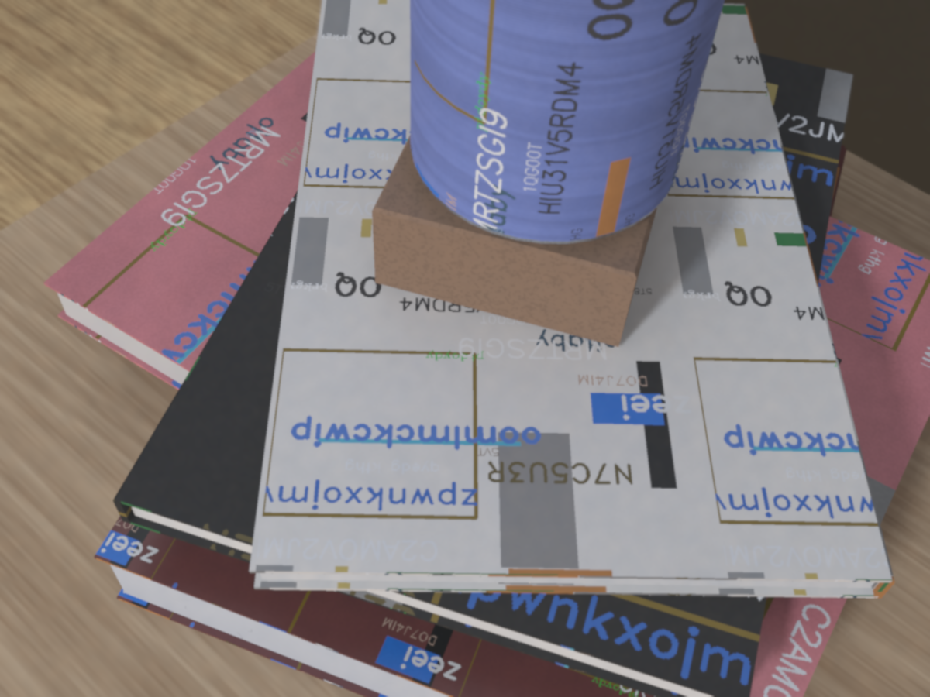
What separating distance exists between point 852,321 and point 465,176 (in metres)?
0.132

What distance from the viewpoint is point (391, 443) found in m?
0.247

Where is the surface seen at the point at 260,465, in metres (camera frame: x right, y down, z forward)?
(-0.049, 0.028, 0.253)

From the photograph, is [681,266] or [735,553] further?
[681,266]

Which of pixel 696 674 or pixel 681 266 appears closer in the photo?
pixel 696 674

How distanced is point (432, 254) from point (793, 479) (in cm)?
10.0

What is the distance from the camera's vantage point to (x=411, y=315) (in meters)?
0.270

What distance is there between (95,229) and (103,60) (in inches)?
48.33

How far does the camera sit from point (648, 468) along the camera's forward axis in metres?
0.246

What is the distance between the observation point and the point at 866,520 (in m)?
0.240

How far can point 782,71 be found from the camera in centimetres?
34.8

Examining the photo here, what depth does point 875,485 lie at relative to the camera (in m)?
0.270

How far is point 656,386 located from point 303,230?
0.335 feet

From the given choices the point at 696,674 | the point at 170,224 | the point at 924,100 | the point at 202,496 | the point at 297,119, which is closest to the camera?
the point at 696,674

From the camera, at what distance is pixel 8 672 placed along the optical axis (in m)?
0.275

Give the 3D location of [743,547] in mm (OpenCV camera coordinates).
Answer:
(61, 44, 235)

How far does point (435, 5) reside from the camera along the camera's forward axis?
0.208 metres

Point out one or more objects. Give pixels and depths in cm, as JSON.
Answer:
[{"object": "book", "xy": [550, 418], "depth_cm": 25.3}]
